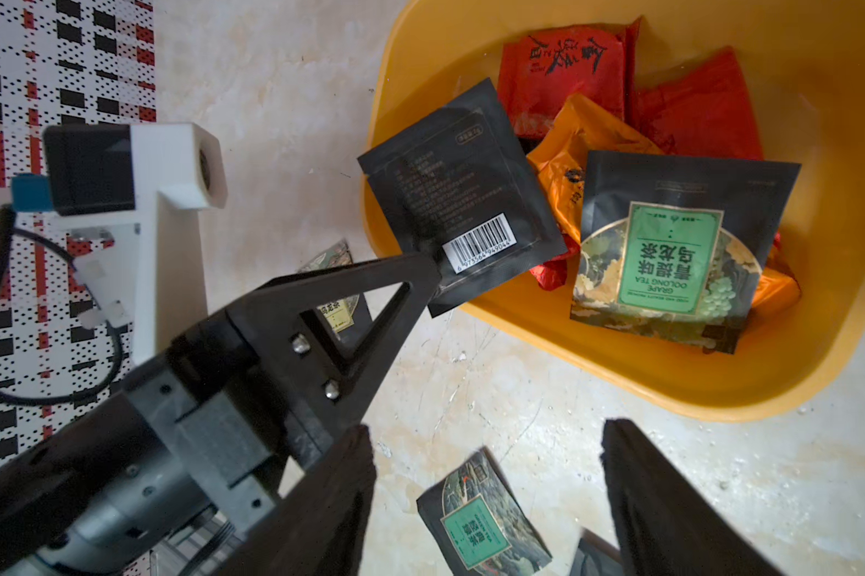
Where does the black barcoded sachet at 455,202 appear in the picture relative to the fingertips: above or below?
above

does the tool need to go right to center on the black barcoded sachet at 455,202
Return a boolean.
false

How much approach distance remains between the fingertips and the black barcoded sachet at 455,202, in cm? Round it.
12 centimetres

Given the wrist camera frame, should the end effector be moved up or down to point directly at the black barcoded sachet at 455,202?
up

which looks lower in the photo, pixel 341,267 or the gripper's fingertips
the gripper's fingertips

